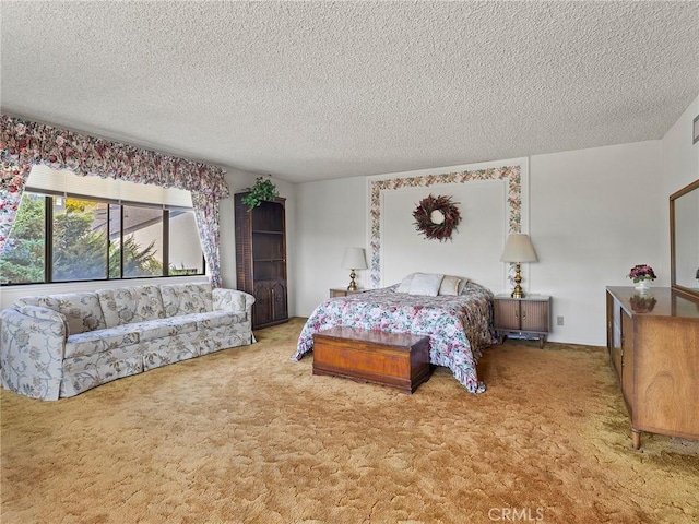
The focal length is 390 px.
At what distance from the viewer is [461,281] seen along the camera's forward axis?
16.4ft

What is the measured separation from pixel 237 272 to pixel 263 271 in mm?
458

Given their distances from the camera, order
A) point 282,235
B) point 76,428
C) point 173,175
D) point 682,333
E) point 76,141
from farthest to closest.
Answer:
1. point 282,235
2. point 173,175
3. point 76,141
4. point 76,428
5. point 682,333

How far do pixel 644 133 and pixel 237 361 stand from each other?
4.85 meters

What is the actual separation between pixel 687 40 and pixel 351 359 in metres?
3.12

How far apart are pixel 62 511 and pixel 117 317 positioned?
253 centimetres

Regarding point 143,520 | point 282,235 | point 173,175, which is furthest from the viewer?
point 282,235

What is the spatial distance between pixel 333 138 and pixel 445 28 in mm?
2116

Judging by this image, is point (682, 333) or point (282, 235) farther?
point (282, 235)

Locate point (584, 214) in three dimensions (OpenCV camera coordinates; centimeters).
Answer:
(282, -57, 466)

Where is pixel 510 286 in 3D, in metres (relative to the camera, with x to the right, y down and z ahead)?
(2.09, 0.32, 5.05)

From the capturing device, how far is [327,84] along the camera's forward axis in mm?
2793

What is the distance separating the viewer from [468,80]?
107 inches

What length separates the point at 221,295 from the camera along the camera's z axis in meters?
4.86

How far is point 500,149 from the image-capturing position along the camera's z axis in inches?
180

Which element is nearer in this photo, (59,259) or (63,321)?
(63,321)

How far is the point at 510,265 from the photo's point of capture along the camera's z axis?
16.5 feet

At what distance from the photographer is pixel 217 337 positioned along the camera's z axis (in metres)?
4.41

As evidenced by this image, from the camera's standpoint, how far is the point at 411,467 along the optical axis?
206 centimetres

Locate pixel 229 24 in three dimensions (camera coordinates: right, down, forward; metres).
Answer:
(-0.63, -1.26, 2.06)

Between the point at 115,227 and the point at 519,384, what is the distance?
450 centimetres

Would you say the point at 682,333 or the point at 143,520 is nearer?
the point at 143,520

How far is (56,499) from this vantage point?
182 cm
